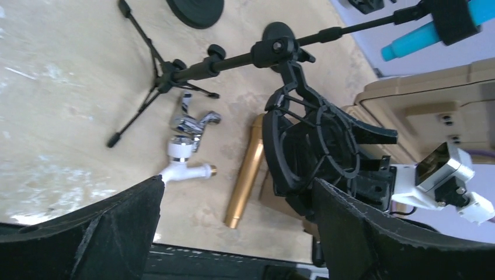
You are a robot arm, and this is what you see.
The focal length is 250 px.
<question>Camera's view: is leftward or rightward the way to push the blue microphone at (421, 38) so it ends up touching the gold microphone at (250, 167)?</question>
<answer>Leftward.</answer>
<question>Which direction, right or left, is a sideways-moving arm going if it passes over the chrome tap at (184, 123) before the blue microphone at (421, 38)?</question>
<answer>Right.</answer>
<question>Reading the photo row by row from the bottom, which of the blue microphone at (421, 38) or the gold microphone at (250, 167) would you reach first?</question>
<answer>The gold microphone.</answer>
